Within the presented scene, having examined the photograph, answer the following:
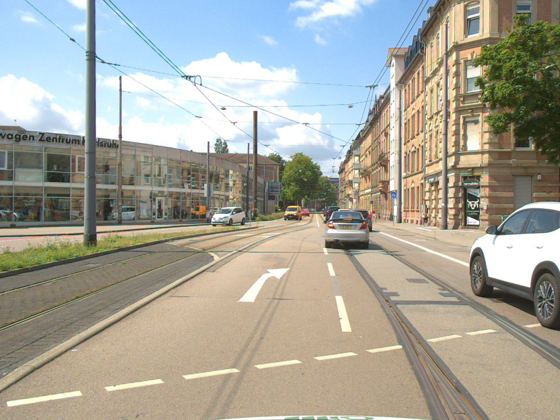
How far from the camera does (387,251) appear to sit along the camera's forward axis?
824 inches

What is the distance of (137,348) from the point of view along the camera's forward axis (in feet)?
20.7

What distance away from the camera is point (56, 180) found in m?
48.8

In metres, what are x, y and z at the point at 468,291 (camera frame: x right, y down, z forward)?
(3.63, 1.50, 10.78)

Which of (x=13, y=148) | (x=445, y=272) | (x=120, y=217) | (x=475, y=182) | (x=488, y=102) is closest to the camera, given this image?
(x=445, y=272)

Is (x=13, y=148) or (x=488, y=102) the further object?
(x=13, y=148)

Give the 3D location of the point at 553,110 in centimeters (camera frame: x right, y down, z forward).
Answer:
(1349, -468, 2738)

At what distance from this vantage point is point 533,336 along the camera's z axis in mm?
7094

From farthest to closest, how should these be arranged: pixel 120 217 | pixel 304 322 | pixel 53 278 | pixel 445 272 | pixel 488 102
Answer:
1. pixel 120 217
2. pixel 488 102
3. pixel 445 272
4. pixel 53 278
5. pixel 304 322

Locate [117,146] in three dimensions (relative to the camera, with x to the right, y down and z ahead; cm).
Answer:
(-1458, -547, 5135)

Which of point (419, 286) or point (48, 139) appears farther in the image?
point (48, 139)

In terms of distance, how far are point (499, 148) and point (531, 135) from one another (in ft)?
21.3

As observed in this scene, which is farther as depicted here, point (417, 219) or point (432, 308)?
point (417, 219)

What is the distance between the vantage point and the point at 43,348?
626 centimetres

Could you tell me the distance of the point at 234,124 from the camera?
28.8m

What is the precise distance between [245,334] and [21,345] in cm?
256

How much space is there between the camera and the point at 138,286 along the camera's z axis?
11110mm

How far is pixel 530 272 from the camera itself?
26.8ft

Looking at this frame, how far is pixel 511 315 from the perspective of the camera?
8.45 metres

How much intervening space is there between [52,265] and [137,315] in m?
7.23

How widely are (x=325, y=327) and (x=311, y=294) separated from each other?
275cm

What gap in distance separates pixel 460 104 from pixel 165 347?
33929mm

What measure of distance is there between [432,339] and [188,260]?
11.4 metres
